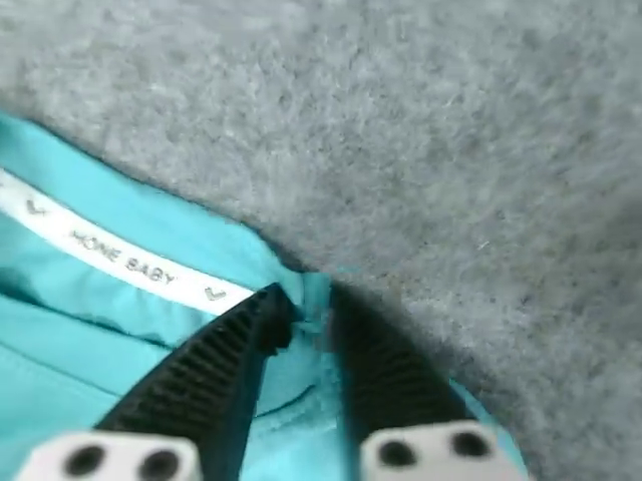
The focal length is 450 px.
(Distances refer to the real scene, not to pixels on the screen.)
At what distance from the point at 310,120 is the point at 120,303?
0.226ft

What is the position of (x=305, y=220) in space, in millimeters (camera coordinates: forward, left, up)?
(119, 3, 4)

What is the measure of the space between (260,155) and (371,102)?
0.099ft

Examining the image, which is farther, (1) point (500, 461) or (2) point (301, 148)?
(2) point (301, 148)

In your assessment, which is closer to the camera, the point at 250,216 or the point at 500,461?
the point at 500,461

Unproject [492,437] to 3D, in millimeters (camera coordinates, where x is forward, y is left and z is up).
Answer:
(78, -30, -35)

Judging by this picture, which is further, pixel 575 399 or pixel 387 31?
pixel 575 399

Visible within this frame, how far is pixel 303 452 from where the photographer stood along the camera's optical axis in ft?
0.435

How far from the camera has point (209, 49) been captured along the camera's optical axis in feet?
0.351

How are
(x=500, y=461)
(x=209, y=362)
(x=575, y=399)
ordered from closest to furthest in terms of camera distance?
(x=500, y=461)
(x=209, y=362)
(x=575, y=399)

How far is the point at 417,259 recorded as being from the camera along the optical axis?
0.394ft

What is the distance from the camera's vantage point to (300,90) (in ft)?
0.354

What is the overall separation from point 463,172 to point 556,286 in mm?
40

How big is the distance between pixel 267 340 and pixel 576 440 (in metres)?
0.100

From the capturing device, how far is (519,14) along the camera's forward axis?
0.097m

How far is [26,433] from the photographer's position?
0.136m

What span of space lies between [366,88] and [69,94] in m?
0.074

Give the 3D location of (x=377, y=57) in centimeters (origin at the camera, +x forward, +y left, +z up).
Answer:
(10.4, -1.4, 4.0)

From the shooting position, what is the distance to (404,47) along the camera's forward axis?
4.03 inches

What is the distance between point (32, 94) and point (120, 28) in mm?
30

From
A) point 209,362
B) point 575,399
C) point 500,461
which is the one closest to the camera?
point 500,461

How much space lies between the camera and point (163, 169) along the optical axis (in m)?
0.119

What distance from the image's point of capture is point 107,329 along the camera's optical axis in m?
0.125
